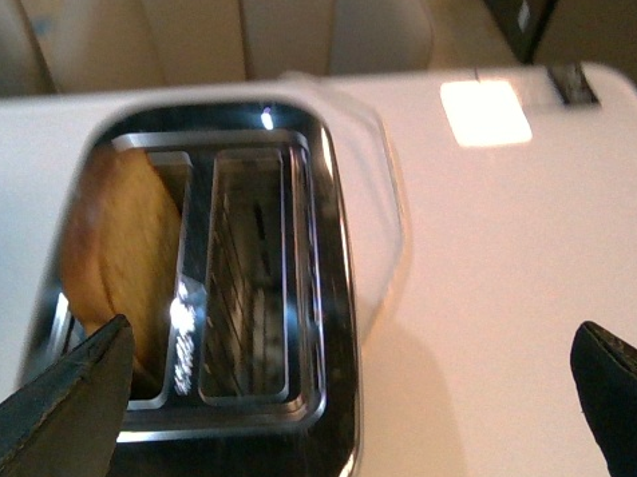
Between the spot at pixel x=430, y=221 and the spot at pixel x=200, y=207, the more distant from the lens is the spot at pixel x=430, y=221.
When the spot at pixel x=276, y=158 and the spot at pixel x=189, y=324 are compared by distance to the camera, the closer is the spot at pixel x=189, y=324.
The spot at pixel x=266, y=422 is at a depth of 22.3 centimetres.
As for the spot at pixel x=161, y=370 and the spot at pixel x=241, y=119, the farther away is the spot at pixel x=241, y=119.
The spot at pixel x=189, y=324 lies at a distance from the spot at pixel x=430, y=221 of about 32.7 centimetres.
